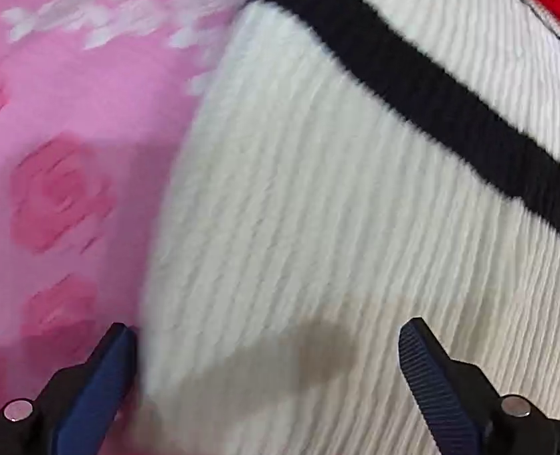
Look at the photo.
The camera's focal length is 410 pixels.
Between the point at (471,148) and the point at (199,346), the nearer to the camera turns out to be the point at (199,346).
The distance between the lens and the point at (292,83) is 14.6cm.
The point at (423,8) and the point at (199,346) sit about 19.9cm from each other.
